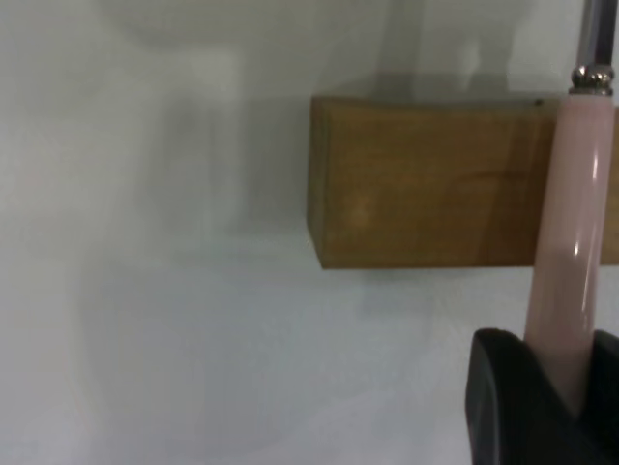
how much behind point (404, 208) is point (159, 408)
About 53 millimetres.
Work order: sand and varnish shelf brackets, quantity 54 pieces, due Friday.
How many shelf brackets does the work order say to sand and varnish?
The work order calls for 54 pieces.
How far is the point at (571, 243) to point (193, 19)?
About 95 millimetres.
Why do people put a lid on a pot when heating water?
A lid keeps the heat in, so the water boils sooner.
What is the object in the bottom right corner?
Black gripper fingers
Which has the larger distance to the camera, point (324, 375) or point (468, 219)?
Point (324, 375).
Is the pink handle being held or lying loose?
The pink handle is being held.
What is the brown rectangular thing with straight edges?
It looks like a wooden block.
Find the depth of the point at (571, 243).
About 113 millimetres.
